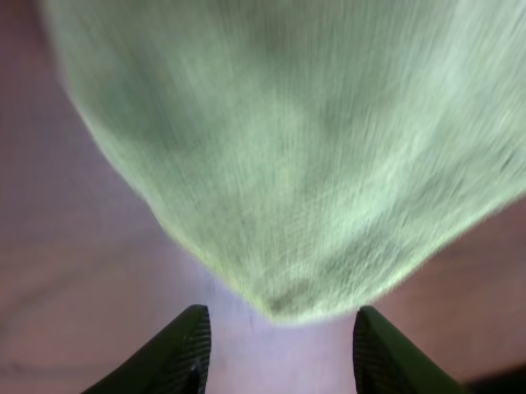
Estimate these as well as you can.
Prompt: Using the camera on the wrist, should the hand be nudged up or down to point right at the green cloth near 321,129? Return JSON.
Response: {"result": "up"}

Prompt: Could you work out how far sideways the hand has to go to line up with the green cloth near 321,129, in cm? Return JSON. Count right as positive.
Response: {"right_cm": 1.7}

Prompt: Given the gripper's current pointing direction, how far ahead of the fingertips is the green cloth near 321,129, in cm? Return JSON.
Response: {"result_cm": 6.4}

